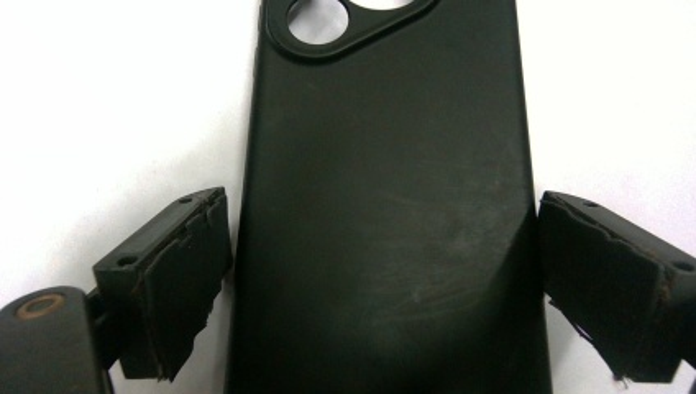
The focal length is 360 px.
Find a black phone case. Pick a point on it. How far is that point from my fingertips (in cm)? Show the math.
Where the fingertips would meet: at (378, 221), depth ≈ 11.4 cm
Black phone case: at (388, 274), depth ≈ 8.7 cm
Ahead = object depth - fingertip depth = 8.7 - 11.4 = -2.7 cm
Right of the fingertips ≈ 0.0 cm
Down from the fingertips ≈ 1.1 cm
Distance = √(ahead² + right² + down²) = √((-2.7)² + 0.0² + 1.1²) = 2.9 cm
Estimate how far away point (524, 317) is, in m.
0.085
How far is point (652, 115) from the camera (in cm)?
12.0
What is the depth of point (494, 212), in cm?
9.0
